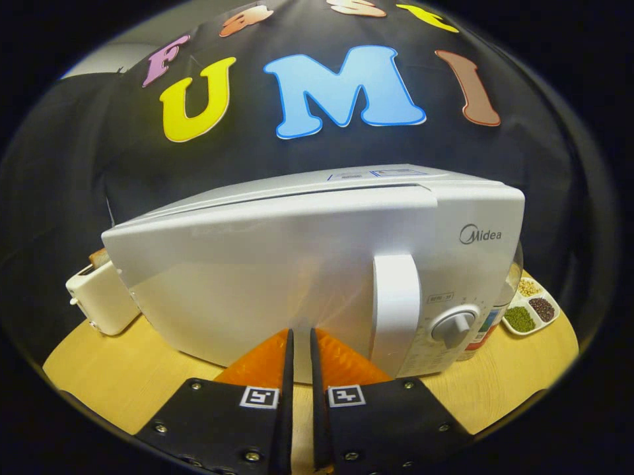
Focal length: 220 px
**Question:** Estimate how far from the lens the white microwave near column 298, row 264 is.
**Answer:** I'd say 11.6 cm.

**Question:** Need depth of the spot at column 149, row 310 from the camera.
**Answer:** I'd say 19.0 cm.

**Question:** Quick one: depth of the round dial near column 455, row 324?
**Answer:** I'd estimate 11.8 cm.

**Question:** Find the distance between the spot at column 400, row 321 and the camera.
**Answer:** About 8.8 cm.

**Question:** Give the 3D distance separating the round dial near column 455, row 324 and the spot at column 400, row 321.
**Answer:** approx 7.2 cm

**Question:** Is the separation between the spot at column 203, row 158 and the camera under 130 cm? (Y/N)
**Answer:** Y

